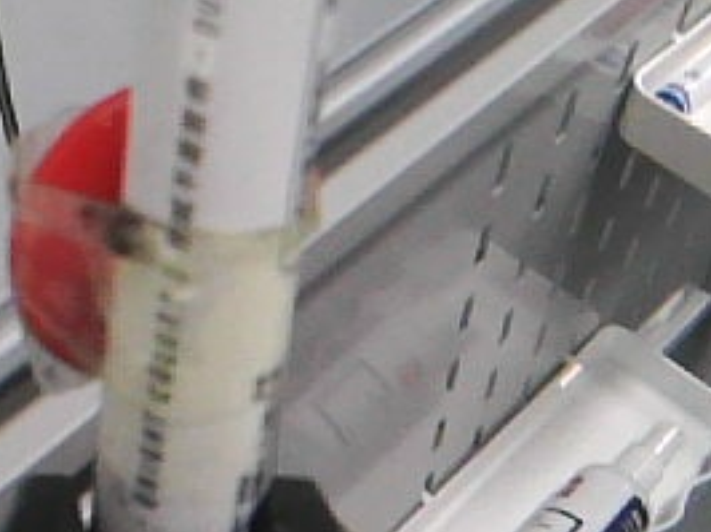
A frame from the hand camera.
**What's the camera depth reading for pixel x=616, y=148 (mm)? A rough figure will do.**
570 millimetres

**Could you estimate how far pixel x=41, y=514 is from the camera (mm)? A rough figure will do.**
102 millimetres

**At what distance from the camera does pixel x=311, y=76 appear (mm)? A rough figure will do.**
86 millimetres

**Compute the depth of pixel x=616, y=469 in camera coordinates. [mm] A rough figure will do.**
661 millimetres

